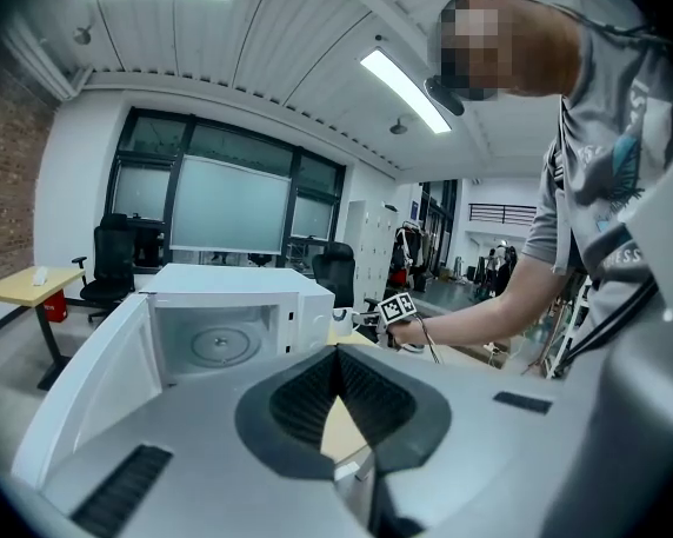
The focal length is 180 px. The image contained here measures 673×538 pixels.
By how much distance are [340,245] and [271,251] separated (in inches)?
63.00

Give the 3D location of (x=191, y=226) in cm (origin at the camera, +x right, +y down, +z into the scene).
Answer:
(-205.4, -57.2, 206.1)

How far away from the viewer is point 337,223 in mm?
3377

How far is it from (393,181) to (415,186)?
0.964m

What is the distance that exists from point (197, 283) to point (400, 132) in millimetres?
2342

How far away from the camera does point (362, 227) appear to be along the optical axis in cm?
281.3

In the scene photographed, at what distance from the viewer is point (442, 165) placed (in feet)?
9.298

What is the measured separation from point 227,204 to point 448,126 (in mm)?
3027

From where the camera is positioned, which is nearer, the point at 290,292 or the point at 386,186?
the point at 290,292

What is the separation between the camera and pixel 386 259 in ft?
10.939

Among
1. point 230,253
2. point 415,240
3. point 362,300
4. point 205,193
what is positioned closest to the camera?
point 205,193

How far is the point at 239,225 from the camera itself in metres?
2.470

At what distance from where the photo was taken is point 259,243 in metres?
2.718

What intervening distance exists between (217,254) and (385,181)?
3519 mm

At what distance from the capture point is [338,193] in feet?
10.880

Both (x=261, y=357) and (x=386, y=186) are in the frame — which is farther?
(x=386, y=186)

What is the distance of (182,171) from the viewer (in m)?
1.795

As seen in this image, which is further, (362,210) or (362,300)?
(362,300)

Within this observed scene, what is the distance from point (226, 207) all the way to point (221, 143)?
1022 millimetres

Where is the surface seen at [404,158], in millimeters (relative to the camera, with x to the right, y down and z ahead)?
(1348, -2193, 3023)

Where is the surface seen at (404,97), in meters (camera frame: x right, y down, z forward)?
(0.618, -1.563, 1.149)

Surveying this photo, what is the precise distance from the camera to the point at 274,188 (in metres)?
2.637

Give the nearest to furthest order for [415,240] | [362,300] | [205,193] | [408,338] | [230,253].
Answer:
[408,338]
[205,193]
[230,253]
[362,300]
[415,240]
